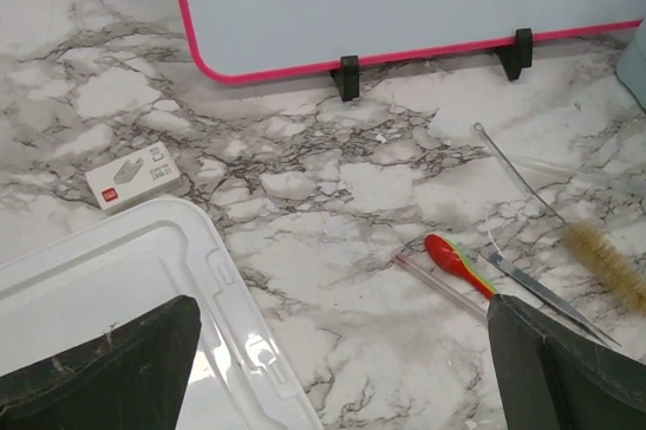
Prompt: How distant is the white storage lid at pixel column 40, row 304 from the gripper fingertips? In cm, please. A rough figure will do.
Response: The white storage lid at pixel column 40, row 304 is 26 centimetres away.

